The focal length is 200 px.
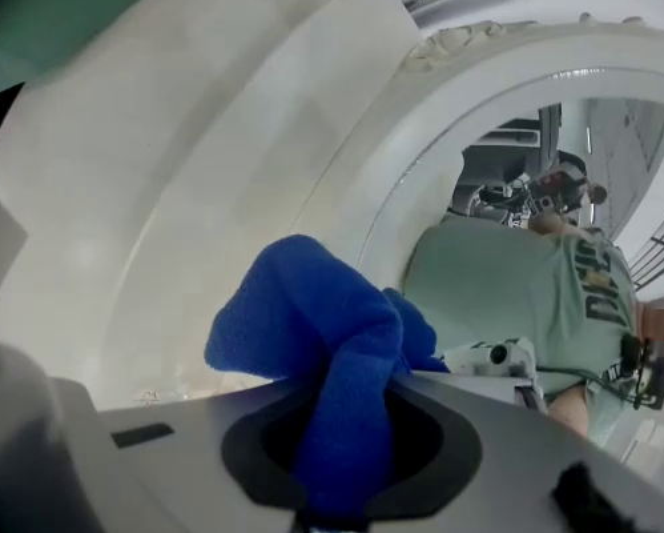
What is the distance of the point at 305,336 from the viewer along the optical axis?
99 millimetres

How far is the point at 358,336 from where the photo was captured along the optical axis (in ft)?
0.302

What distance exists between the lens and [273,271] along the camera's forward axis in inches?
4.10

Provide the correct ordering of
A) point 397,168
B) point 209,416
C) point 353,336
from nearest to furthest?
point 209,416 → point 353,336 → point 397,168

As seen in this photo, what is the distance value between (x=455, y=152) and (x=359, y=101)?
13.6 cm

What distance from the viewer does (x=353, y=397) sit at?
7.2cm

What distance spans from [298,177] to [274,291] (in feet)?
0.464

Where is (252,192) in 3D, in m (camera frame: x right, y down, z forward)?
(-0.076, -0.069, 0.181)

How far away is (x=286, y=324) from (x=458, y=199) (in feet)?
4.364

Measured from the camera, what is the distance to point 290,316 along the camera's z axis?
100 mm

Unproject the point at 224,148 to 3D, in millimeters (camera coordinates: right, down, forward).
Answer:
(-96, -103, 156)

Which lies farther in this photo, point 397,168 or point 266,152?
point 266,152

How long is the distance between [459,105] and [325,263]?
0.539ft

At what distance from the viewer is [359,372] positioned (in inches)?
3.08

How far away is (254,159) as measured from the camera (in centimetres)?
17.3

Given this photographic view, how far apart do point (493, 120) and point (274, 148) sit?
0.664 ft

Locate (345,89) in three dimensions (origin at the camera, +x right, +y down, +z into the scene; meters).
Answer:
(0.010, -0.202, 0.190)

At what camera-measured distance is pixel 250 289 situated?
10.4 centimetres

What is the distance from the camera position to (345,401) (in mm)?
71

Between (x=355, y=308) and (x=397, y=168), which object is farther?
(x=397, y=168)

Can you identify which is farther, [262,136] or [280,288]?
[262,136]

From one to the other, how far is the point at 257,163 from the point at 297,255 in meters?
0.126

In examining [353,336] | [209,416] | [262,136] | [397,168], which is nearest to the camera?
[209,416]
